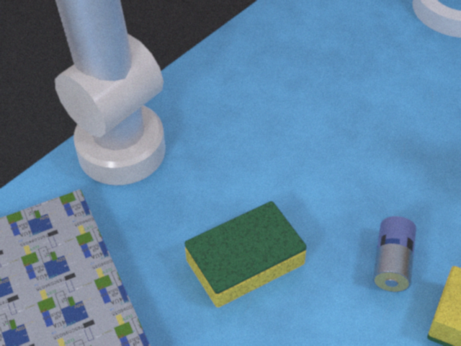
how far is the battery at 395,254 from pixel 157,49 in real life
Estimated: 145.6 cm.
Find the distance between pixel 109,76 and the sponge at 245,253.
It's about 19.8 cm.
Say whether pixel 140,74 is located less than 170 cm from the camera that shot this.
yes
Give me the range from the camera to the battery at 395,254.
The depth is 69.0 cm.
